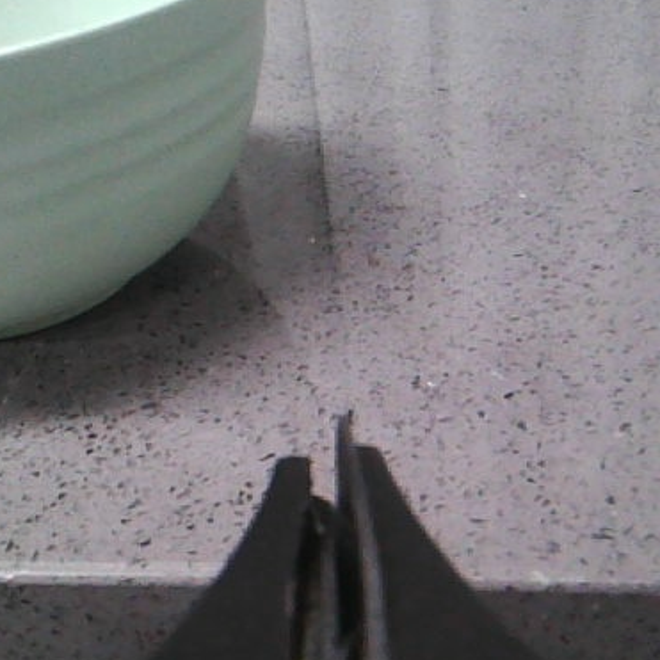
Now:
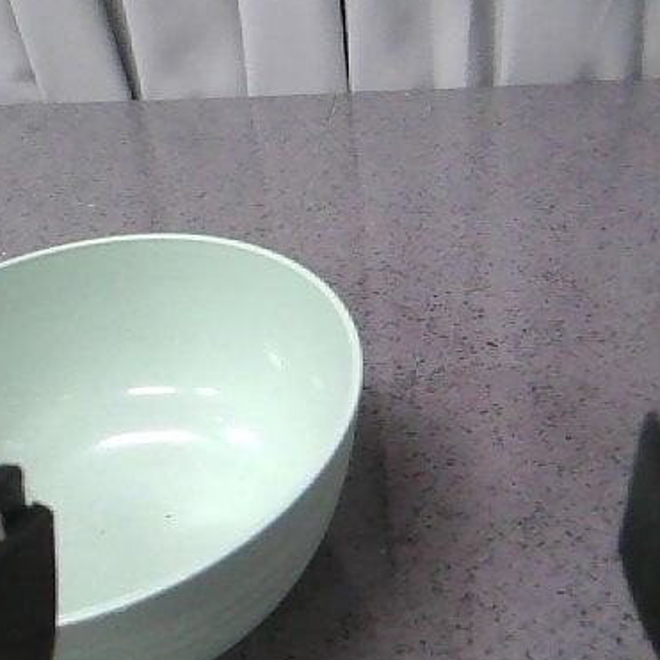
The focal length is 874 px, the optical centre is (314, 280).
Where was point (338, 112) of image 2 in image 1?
out of view
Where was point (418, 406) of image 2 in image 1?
[359, 136]
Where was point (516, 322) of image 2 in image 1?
[471, 73]
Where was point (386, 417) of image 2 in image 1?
[323, 146]
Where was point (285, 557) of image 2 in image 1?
[167, 106]
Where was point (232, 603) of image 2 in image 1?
[95, 142]
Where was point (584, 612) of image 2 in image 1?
[545, 268]
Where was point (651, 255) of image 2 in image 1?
[619, 20]
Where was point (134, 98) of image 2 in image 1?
out of view
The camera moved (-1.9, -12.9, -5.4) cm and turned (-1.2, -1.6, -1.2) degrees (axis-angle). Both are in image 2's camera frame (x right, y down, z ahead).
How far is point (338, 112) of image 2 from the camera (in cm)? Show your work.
In image 1: out of view, so can't triangulate
Estimated depth ≈ 73.5 cm
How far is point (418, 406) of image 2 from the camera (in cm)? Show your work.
In image 1: (359, 136)
Lens distortion: small
Without the rotation = (359, 136) rotated by (1.2, 1.6, 1.2) degrees = (387, 118)
Disparity in y = 118 - 406 = -288 px
Pixels from centre = 118 - 280 = -162 px
Depth = (focal length × move down - pixels from centre × move ahead) / disparity = (874 × (-12.9) - (-162) × (-5.4)) / (-288) = (-11274.6 - 874.8) / (-288) = -12149.4 / (-288) = 42.2 cm
